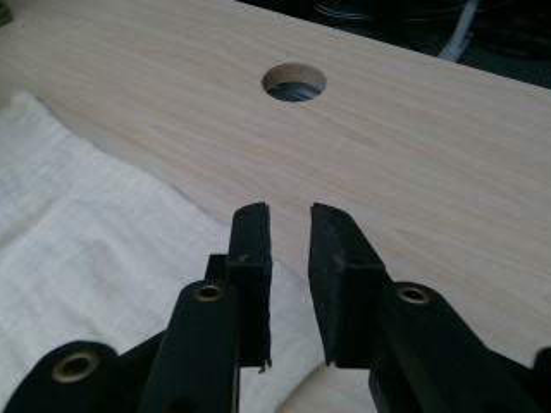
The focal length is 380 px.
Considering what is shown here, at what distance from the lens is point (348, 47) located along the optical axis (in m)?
0.32

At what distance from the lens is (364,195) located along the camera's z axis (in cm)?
22.8

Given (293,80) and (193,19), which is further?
(193,19)

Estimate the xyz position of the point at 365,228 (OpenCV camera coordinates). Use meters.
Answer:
(0.050, 0.012, 0.215)

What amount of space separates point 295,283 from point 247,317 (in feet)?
0.40

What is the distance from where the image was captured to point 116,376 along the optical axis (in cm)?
5.5

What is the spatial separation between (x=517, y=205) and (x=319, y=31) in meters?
0.21

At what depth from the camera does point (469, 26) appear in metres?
1.43

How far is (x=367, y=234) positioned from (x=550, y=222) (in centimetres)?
10.2

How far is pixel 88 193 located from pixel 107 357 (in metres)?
0.20

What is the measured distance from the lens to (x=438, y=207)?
0.22 meters

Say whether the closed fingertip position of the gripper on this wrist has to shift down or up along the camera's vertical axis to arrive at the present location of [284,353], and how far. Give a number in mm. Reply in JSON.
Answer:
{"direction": "down", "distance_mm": 62}

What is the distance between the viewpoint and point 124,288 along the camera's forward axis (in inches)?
7.53

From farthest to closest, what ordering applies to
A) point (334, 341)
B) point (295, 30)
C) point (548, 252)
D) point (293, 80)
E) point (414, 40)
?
point (414, 40) > point (295, 30) > point (293, 80) > point (548, 252) > point (334, 341)

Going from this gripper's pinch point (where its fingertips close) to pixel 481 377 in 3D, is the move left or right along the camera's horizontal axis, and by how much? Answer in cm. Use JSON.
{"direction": "right", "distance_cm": 2.6}

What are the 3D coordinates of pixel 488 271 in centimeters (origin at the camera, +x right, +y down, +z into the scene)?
(10.9, 3.3, 20.0)

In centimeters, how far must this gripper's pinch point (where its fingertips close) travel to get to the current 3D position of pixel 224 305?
4.9

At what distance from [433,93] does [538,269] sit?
0.14 meters

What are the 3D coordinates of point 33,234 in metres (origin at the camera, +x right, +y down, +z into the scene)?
(-0.142, 0.017, 0.209)

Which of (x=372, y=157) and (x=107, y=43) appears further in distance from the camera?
(x=107, y=43)

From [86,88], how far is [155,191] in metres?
0.13

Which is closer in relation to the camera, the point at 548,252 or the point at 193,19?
the point at 548,252

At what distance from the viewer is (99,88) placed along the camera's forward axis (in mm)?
289

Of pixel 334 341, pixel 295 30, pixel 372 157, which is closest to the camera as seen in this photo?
pixel 334 341

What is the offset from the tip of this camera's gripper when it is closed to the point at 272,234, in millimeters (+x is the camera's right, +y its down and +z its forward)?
(-3, 10, 99)

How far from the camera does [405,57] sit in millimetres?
311

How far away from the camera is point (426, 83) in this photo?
0.29 meters
